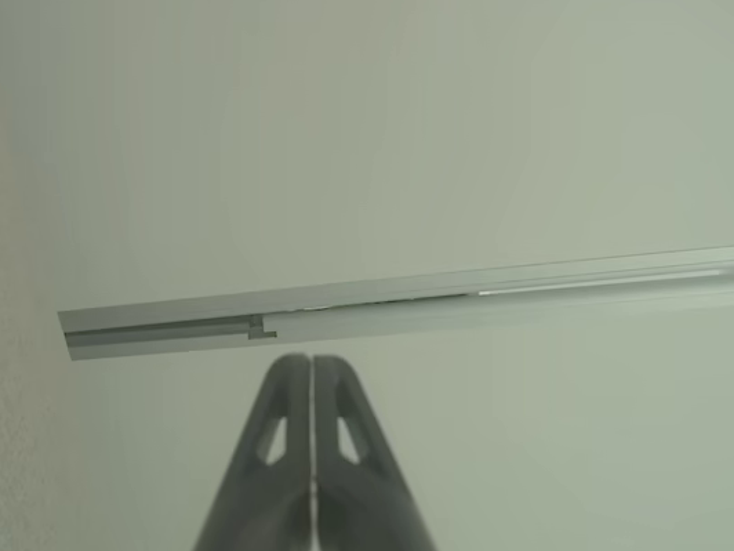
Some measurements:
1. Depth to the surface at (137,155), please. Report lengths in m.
roughly 0.710 m
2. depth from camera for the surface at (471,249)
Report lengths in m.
roughly 0.801 m
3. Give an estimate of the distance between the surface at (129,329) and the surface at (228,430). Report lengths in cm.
roughly 18.0 cm
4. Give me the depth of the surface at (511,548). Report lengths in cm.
roughly 96.9 cm
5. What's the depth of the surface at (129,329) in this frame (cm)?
roughly 78.9 cm
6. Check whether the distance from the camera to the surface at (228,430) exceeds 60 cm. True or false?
true
